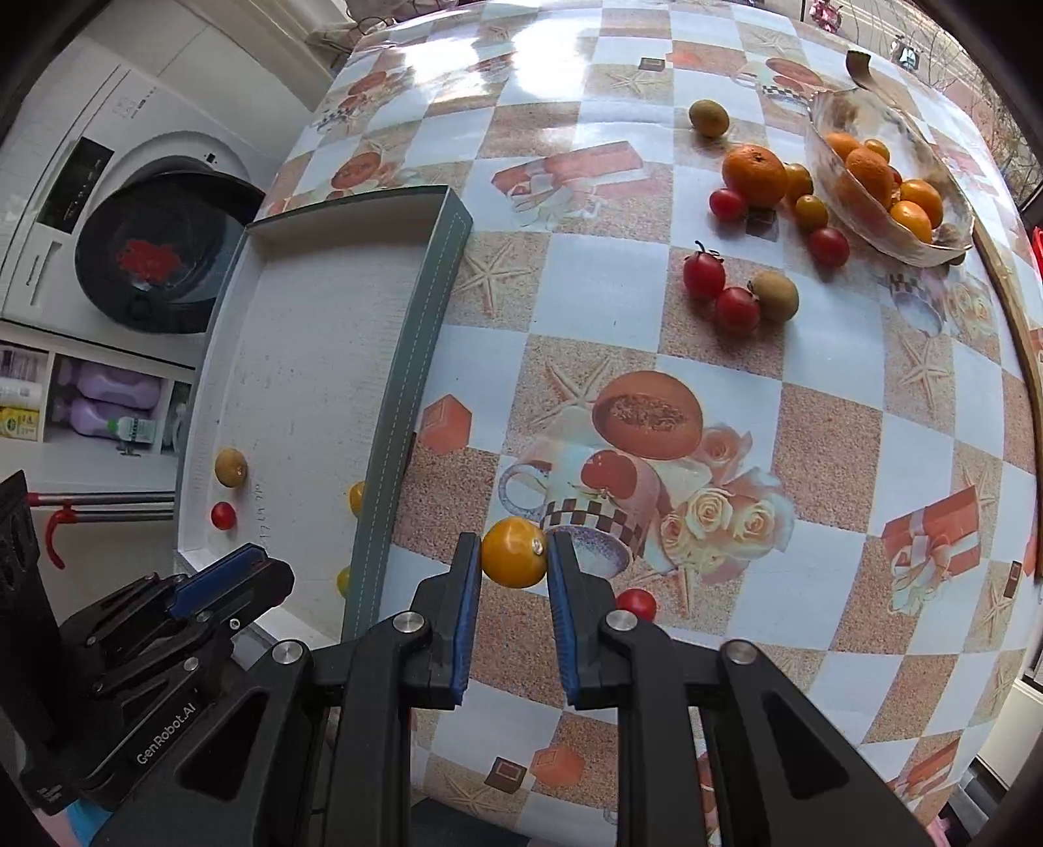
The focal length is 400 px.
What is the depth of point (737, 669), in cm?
6.1
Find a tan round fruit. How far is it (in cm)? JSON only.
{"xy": [229, 466], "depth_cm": 23.4}
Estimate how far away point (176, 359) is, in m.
0.715
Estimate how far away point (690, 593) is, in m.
0.167
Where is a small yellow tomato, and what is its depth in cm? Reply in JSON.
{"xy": [515, 545], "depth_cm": 11.2}
